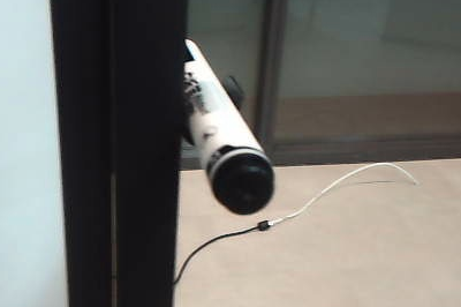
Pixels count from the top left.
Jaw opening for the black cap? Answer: 0.6 inches
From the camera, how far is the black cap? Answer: 4.7 inches
